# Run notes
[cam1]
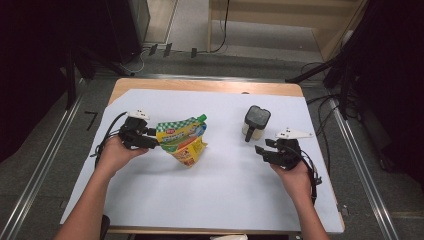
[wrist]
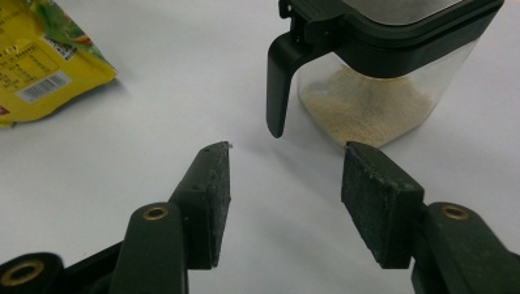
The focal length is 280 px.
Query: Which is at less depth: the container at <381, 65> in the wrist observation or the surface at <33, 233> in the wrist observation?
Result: container at <381, 65> in the wrist observation
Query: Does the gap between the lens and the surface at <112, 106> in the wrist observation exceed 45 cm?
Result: No
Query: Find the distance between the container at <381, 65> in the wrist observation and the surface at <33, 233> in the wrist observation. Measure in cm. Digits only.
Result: 21.0
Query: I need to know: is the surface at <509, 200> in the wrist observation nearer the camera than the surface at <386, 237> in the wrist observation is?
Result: No
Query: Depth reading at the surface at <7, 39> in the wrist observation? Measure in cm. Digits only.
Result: 17.5
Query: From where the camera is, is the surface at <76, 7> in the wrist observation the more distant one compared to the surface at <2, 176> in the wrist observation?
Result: Yes
